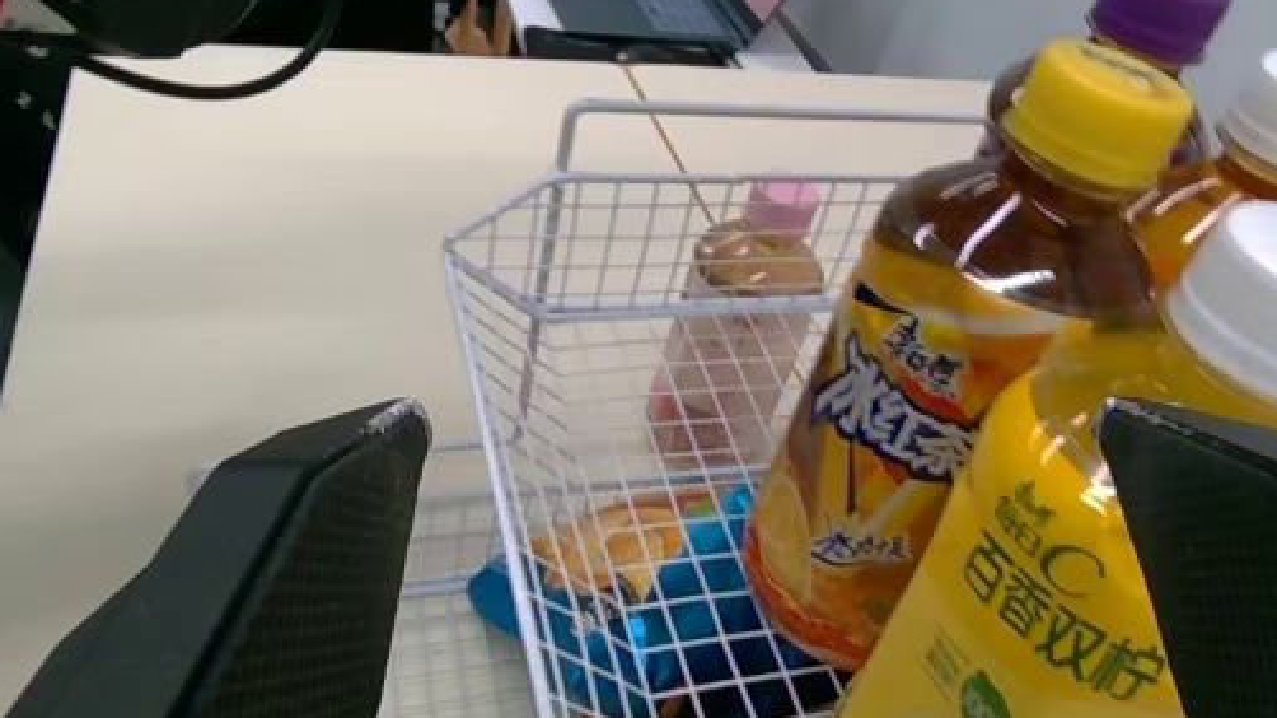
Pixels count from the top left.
If the yellow cap at <1100, 115> and the pink cap at <782, 207> traded places, would the yellow cap at <1100, 115> then be on the left or right of the pink cap at <782, 207> in the photo?
=> left
Does the pink cap at <782, 207> fail to be nearer the lens than the purple cap at <1161, 3>?
=> yes
If this photo were turned upside down, would the purple cap at <1161, 3> show up to the left or right of the pink cap at <782, 207>?
=> left
Were the two exactly the same model, which would appear bigger in this gripper's view, the yellow cap at <1100, 115> or the pink cap at <782, 207>?
=> the yellow cap
If a pan meant to centre the yellow cap at <1100, 115> went the wrong way, which edge of the view would the yellow cap at <1100, 115> drift toward, right or left?
=> right
When a scanner sweeps this picture from top to bottom, does it reach the yellow cap at <1100, 115> later than the purple cap at <1161, 3>?
=> yes
